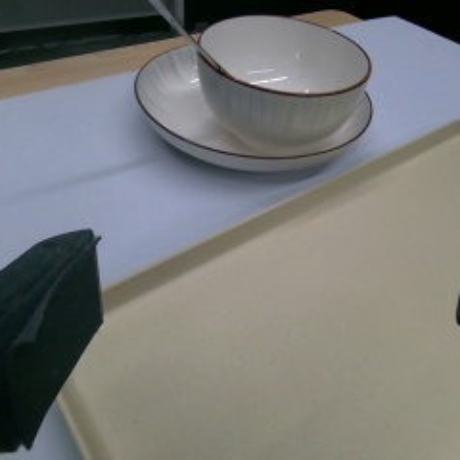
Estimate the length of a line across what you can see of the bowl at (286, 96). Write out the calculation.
Physical size ≈ 10.3 cm
Edges: (197, 70), (360, 99)
Apparent size = √((360 − 197)² + (99 − 70)²) = 166 px
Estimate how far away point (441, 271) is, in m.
0.243
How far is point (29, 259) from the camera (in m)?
0.075
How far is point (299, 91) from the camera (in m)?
0.315
